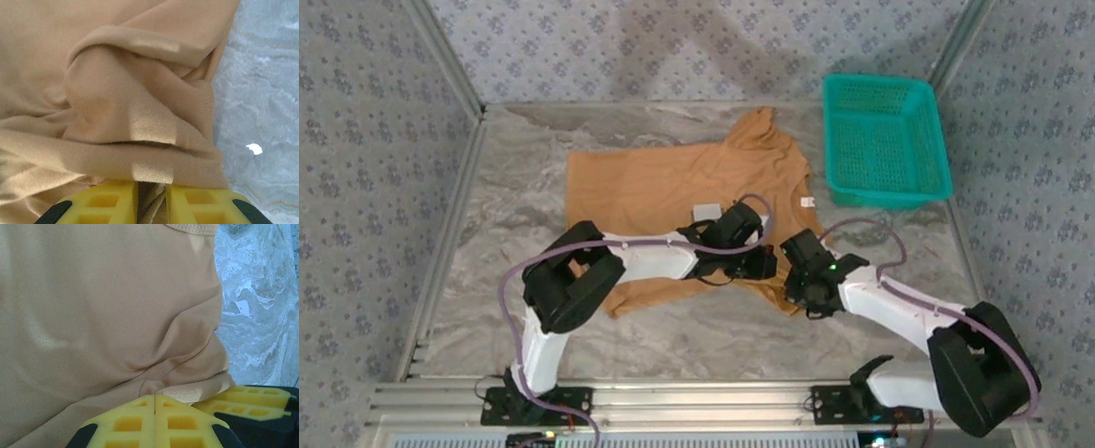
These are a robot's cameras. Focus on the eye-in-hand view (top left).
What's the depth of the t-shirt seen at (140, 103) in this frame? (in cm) 7.4 cm
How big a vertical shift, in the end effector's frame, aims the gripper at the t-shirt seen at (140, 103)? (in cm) Up by 4.4 cm
